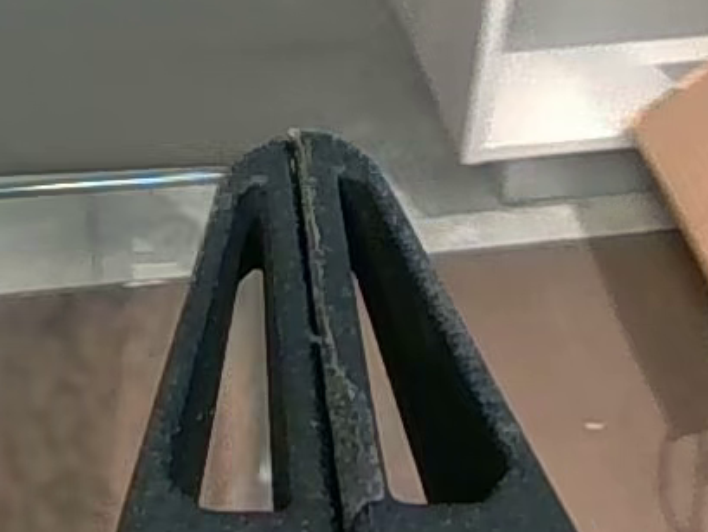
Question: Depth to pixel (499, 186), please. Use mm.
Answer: 1163 millimeters.

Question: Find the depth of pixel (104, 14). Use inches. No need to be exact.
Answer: 13 inches.

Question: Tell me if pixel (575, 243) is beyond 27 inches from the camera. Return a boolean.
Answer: True

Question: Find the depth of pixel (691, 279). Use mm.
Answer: 1092 millimeters.

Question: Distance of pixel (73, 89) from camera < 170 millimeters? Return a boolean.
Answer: False

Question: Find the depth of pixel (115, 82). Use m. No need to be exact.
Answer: 0.35 meters.

